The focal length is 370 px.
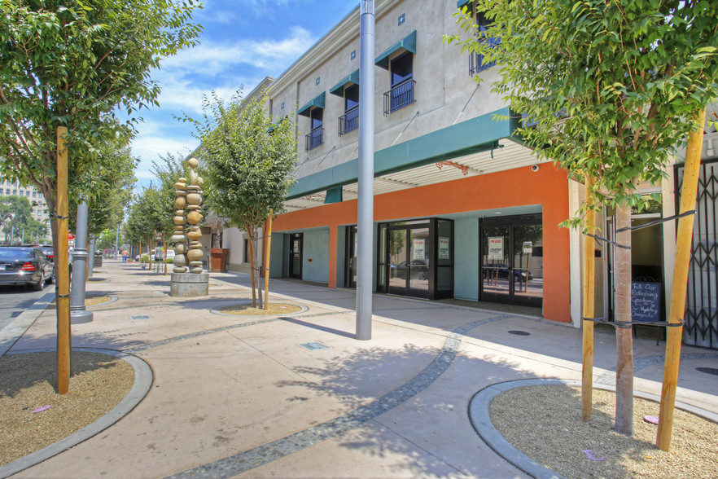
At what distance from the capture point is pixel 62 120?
3629mm

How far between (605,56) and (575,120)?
0.46 meters

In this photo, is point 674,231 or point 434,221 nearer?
point 674,231

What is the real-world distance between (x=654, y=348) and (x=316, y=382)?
5.80m

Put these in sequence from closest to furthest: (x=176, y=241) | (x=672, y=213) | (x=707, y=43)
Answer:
(x=707, y=43) < (x=672, y=213) < (x=176, y=241)

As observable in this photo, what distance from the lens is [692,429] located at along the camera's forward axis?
10.3 ft

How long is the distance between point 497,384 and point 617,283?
187cm

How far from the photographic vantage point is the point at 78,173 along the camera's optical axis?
429cm

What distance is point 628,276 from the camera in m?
3.01

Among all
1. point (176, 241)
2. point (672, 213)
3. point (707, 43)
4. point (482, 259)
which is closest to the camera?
point (707, 43)

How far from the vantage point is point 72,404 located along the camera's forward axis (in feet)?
11.8

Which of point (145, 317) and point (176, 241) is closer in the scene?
point (145, 317)

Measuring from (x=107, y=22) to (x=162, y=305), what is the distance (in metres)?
7.77

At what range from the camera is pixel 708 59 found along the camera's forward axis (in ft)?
7.97

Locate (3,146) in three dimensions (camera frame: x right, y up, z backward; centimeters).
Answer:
(-367, 96, -378)

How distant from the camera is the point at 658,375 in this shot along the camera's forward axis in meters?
4.72

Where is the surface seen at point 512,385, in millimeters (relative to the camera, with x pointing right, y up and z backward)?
(1758, -1674, -4188)

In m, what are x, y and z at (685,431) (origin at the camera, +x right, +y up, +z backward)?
(2.77, -1.62, -3.09)

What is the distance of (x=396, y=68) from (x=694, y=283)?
398 inches

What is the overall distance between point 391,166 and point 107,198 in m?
9.95

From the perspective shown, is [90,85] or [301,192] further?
[301,192]

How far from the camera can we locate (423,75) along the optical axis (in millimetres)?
11273

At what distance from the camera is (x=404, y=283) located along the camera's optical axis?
12875 millimetres
